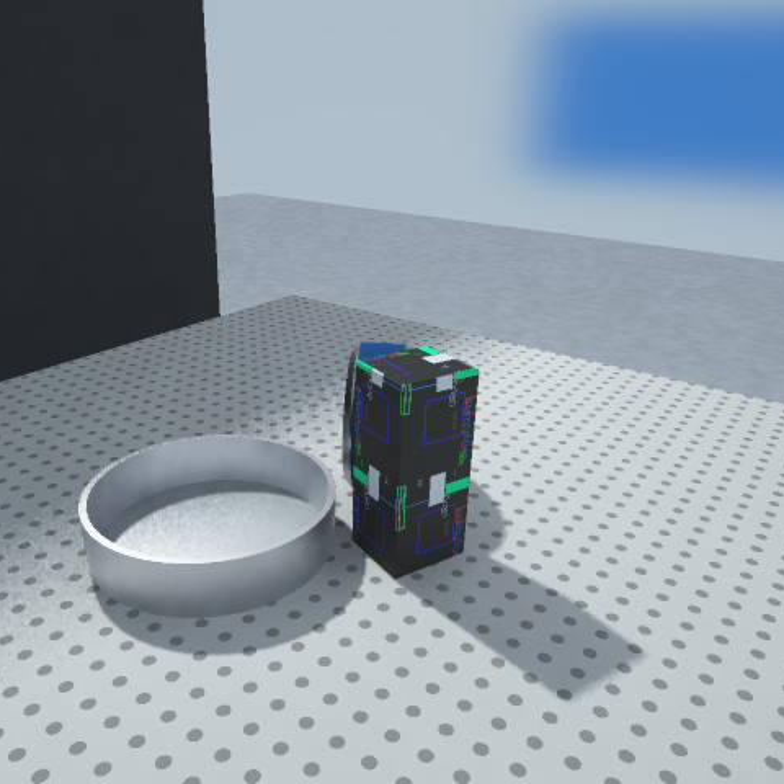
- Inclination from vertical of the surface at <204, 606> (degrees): 4
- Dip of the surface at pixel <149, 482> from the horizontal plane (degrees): 86
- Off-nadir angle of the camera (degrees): 68
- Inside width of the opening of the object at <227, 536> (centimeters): 11.9
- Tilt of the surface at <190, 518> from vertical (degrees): 90
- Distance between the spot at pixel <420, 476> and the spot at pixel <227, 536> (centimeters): 11.2
